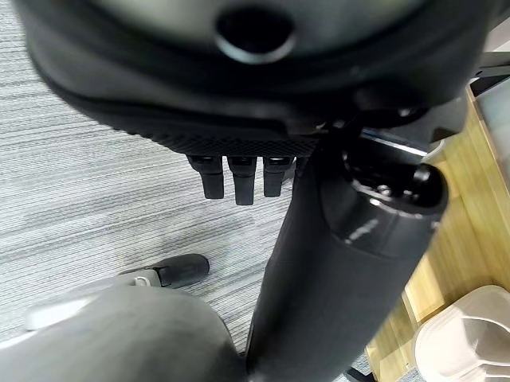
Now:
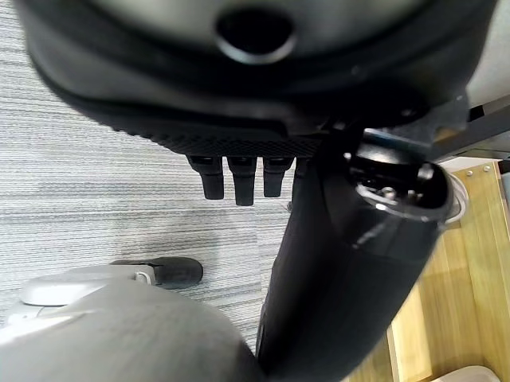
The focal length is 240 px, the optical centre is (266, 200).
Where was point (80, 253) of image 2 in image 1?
[85, 273]
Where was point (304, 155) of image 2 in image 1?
on the gripper
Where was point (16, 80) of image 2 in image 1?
out of view
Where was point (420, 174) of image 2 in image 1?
on the gripper
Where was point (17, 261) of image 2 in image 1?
[25, 295]
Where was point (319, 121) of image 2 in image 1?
on the gripper
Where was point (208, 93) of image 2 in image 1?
on the gripper
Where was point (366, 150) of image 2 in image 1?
moved
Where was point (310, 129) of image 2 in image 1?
on the gripper
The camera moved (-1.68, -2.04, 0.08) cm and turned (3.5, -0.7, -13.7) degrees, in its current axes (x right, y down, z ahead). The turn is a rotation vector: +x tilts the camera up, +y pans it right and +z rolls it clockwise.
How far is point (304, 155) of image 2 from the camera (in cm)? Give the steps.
Match in image 1: it moves with the camera, so can't triangulate
Depth by eye: about 8.3 cm
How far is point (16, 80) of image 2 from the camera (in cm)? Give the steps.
Match in image 1: out of view, so can't triangulate
Depth by eye: about 50.0 cm
